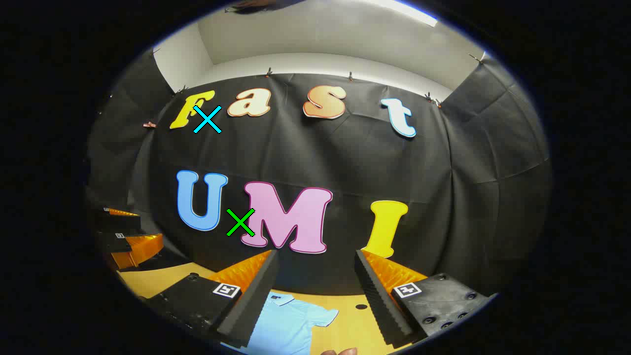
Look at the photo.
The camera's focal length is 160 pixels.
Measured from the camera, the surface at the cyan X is 61 centimeters away.
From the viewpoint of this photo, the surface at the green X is 58 centimeters away.
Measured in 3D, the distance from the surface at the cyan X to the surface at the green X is 60 centimeters.
